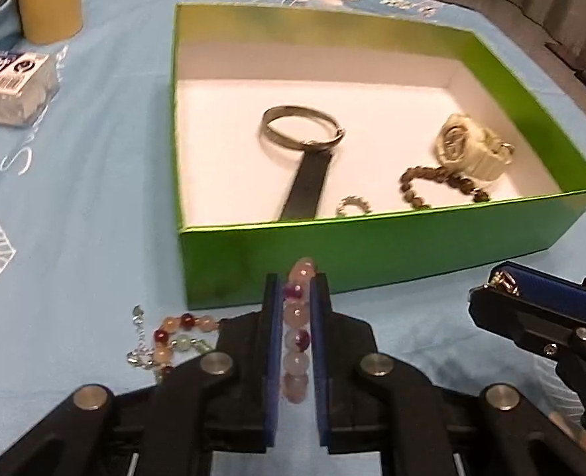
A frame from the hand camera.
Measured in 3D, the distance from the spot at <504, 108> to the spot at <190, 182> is 266mm.
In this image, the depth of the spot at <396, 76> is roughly 354mm.
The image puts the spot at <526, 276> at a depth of 158mm.
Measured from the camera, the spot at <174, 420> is 68mm away.
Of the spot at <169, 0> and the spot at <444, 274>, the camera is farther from the spot at <169, 0>.
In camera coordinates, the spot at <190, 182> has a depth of 254mm.
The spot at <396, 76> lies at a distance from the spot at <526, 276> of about 260mm.
